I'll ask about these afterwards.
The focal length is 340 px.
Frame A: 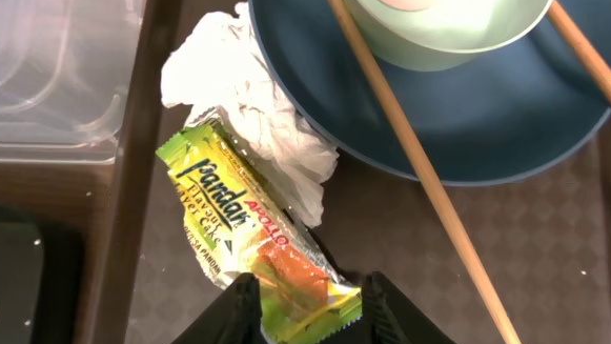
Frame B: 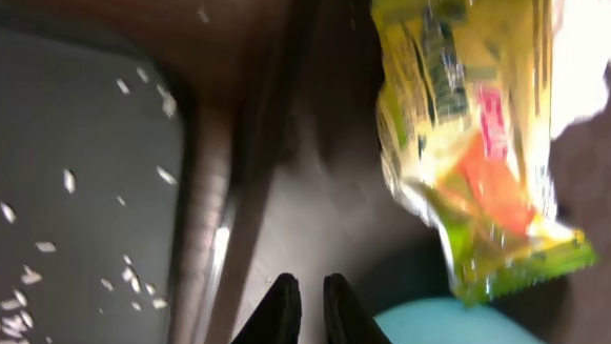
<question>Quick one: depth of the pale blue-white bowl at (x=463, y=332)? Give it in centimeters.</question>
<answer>15.1 centimetres.</answer>
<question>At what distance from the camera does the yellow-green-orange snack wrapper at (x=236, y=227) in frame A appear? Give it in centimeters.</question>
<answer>18.6 centimetres.</answer>
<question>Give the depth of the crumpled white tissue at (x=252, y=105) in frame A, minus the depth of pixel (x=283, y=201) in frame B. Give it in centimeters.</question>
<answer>4.3 centimetres.</answer>
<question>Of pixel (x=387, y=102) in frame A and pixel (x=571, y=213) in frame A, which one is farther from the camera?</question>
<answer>Pixel (x=571, y=213) in frame A.</answer>
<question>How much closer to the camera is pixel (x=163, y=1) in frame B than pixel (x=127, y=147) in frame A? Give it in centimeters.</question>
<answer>8.9 centimetres.</answer>
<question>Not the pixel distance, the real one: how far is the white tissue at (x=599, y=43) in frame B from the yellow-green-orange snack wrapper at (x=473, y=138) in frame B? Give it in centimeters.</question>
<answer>4.2 centimetres.</answer>
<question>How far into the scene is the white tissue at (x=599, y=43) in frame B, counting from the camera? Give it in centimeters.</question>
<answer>9.6 centimetres.</answer>
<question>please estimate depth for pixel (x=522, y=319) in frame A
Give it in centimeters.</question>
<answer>19.5 centimetres.</answer>
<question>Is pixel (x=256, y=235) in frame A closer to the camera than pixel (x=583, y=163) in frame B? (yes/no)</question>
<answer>No.</answer>
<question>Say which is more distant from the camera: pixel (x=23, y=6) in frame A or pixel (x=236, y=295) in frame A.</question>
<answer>Pixel (x=23, y=6) in frame A.</answer>
